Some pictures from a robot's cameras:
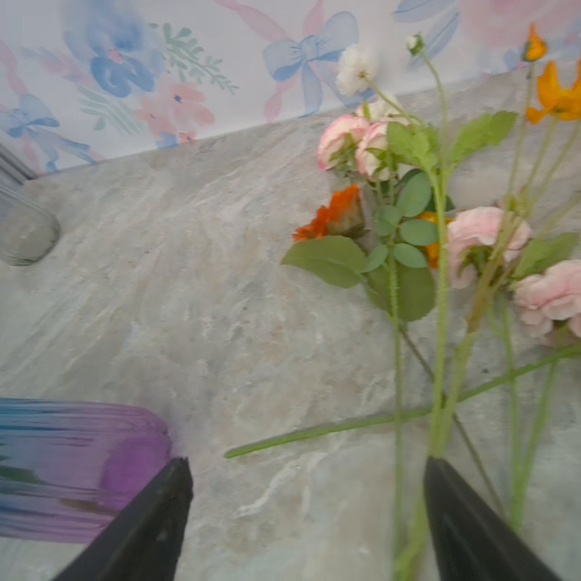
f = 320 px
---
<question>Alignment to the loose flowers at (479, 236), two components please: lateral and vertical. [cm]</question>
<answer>Slide 15.2 cm right and 0.0 cm up.</answer>
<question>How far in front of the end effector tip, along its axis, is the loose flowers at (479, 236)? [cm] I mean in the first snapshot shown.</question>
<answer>About 20.7 cm along the axis.</answer>
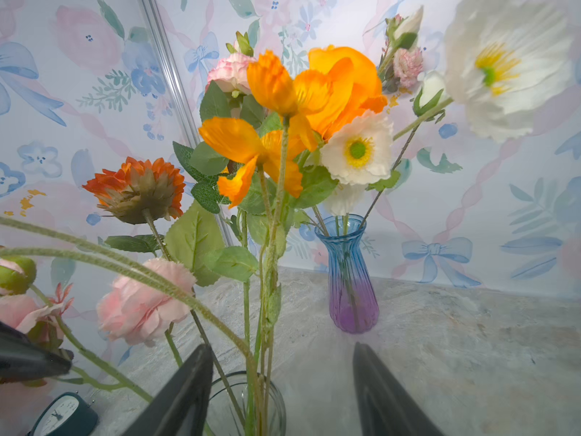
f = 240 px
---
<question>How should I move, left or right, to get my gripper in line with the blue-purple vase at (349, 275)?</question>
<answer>Pretty sure it's right.</answer>
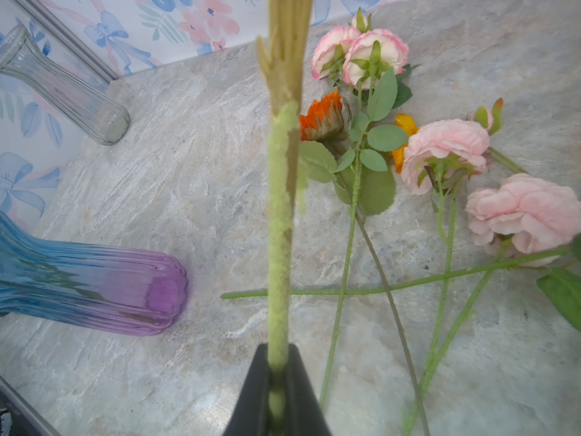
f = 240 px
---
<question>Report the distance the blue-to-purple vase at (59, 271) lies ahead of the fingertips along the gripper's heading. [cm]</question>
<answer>Around 12.7 cm to go.</answer>
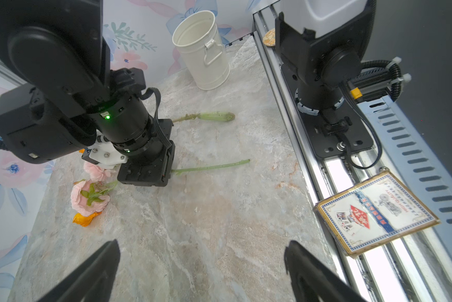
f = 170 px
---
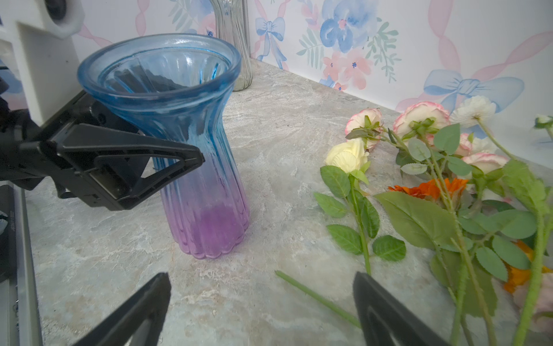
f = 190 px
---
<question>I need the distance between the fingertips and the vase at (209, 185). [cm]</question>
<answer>The gap is 10.9 cm.</answer>
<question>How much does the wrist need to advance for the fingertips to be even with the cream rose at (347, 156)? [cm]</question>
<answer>23.8 cm ahead.</answer>
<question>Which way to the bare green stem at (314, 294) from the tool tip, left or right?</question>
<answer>Right, judging by the image.</answer>
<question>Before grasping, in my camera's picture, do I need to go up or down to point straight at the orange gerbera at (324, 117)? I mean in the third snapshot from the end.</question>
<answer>Needs to go up.</answer>
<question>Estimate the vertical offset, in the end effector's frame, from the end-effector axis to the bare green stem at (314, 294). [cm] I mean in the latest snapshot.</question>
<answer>Looks like 13.8 cm down.</answer>
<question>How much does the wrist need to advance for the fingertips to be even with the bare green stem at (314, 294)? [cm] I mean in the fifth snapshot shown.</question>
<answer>8.3 cm.</answer>
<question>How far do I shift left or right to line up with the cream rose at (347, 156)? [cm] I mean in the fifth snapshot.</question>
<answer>Approximately 14.8 cm right.</answer>
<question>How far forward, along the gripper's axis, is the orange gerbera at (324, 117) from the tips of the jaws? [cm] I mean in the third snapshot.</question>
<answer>Approximately 25.1 cm.</answer>
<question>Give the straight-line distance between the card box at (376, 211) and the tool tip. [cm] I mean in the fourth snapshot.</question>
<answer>Distance is 22.8 cm.</answer>
